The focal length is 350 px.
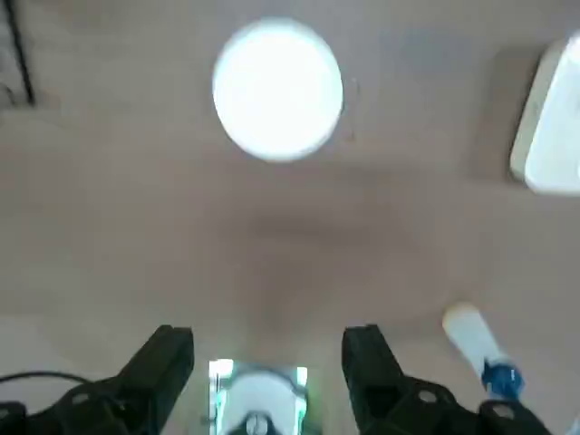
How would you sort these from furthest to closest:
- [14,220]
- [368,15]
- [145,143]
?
[14,220]
[145,143]
[368,15]

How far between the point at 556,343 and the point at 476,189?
36.3cm

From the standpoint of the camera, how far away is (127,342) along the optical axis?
0.691m

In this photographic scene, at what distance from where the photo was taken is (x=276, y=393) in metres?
0.675

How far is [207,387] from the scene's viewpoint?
0.726 metres

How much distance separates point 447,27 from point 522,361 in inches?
24.48

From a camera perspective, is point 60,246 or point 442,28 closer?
point 442,28

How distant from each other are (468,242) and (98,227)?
0.636 meters

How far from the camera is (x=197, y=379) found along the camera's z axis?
0.719 meters

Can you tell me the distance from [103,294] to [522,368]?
821mm

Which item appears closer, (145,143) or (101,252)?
(145,143)

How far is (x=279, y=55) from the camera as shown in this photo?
489 millimetres

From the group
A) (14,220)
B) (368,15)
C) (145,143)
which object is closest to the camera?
(368,15)

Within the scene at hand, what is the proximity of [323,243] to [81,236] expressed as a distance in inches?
16.74

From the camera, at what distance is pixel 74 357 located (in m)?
0.709

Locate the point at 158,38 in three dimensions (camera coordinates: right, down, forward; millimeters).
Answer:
(-192, -261, 496)

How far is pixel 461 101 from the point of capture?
20.23 inches

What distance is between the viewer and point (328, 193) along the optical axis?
1.871 feet

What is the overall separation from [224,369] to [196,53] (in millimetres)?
579

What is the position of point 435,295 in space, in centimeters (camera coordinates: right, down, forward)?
(25.8, 13.5, 63.3)

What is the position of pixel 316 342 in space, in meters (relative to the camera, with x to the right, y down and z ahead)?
(0.046, 0.233, 0.676)

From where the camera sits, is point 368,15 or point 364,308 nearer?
point 368,15

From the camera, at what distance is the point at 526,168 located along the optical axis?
498 mm
